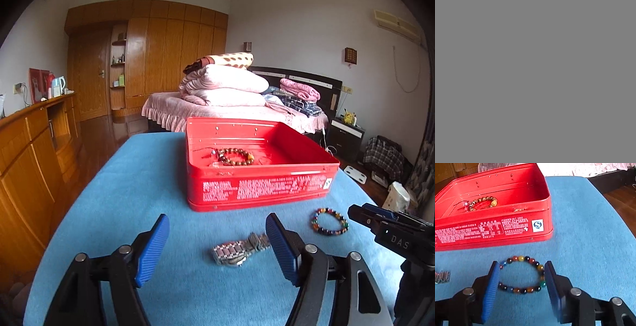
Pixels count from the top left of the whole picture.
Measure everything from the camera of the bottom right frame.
Give me the range from the camera to the blue table near [602, 252].

about 7.2 inches

Guess how far point [596, 241] is from the lens.

about 7.9 inches

how far away is point [493, 257] from point [503, 272]

about 1.3 inches

